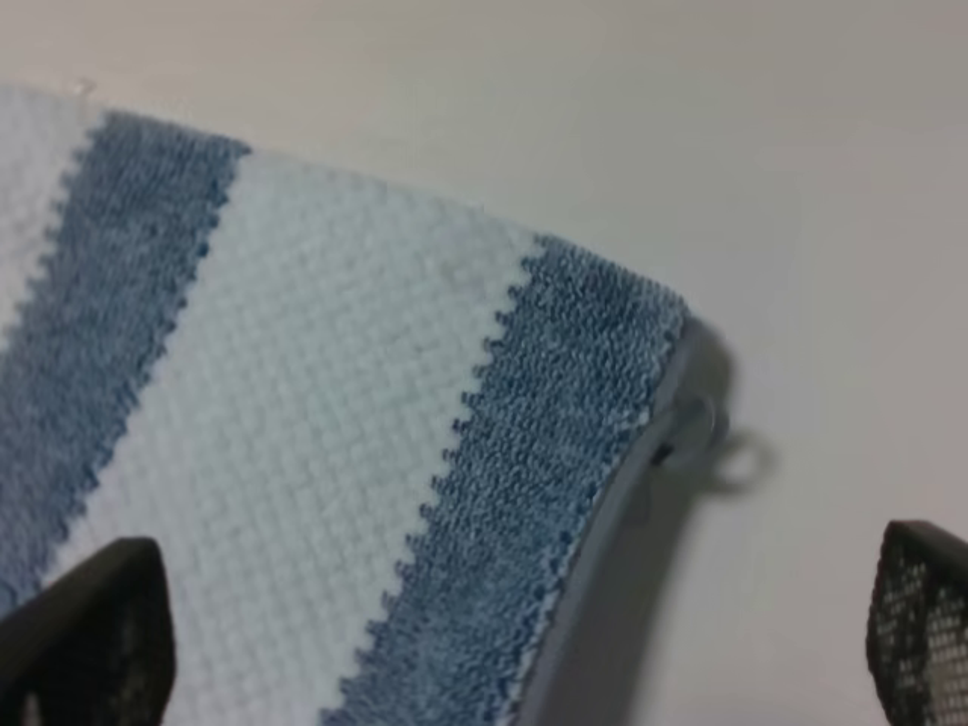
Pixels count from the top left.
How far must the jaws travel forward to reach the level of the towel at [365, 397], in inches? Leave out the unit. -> 5.4
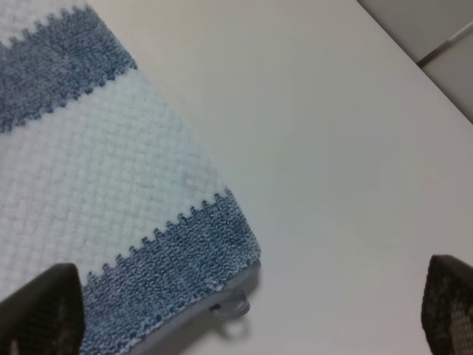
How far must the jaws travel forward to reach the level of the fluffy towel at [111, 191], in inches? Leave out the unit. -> 5.4
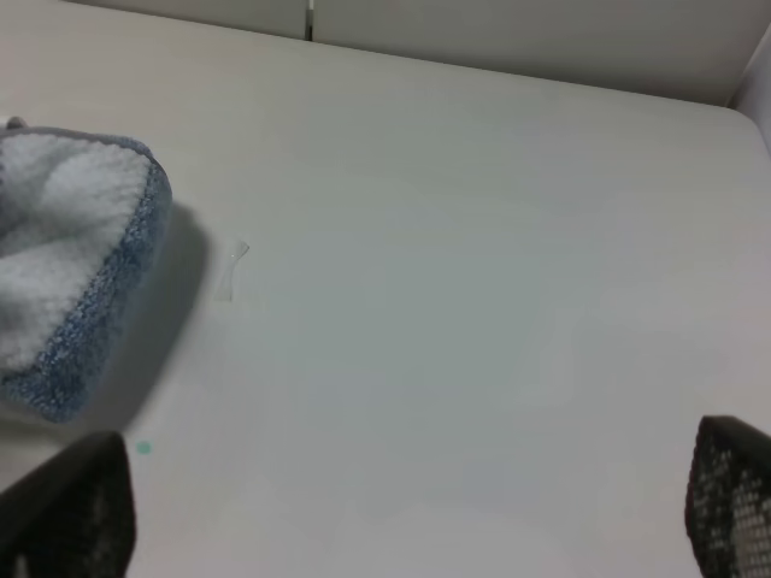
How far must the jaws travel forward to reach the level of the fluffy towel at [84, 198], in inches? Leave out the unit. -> 11.9
